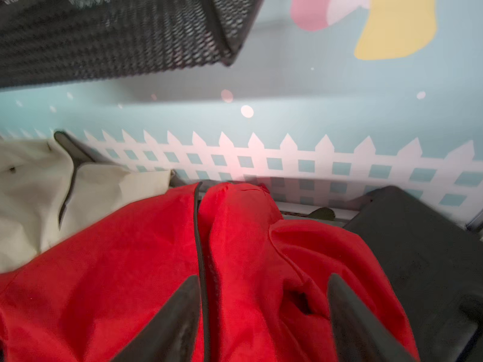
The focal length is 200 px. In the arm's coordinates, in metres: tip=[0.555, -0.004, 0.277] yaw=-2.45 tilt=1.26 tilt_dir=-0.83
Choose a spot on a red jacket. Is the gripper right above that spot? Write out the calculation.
Red jacket: pixel (73, 306)
Going straight down, the gripper lands at: (291, 354)
Offset right in the picture ≈ -0.244 m
Offset up in the picture ≈ 0.033 m
Picture right, in the arm's axes = (cos(yaw), sin(yaw)) = (cos(-2.45), sin(-2.45)) = (-0.770, -0.638)
Picture up, in the arm's axes = (-sin(yaw), cos(yaw)) = (0.638, -0.770)
Move = offset right × picture right + offset up × picture up = -0.244 × (-0.770, -0.638) + 0.033 × (0.638, -0.770) = (0.209, 0.130) m
Goal = tip + move = (0.555, -0.004) + (0.209, 0.130) = (0.764, 0.126) m
Length of the move = √(0.209² + 0.130²) = 0.246 m
Lined up (within 0.02 m)? 0.246 ≥ 0.02, so no
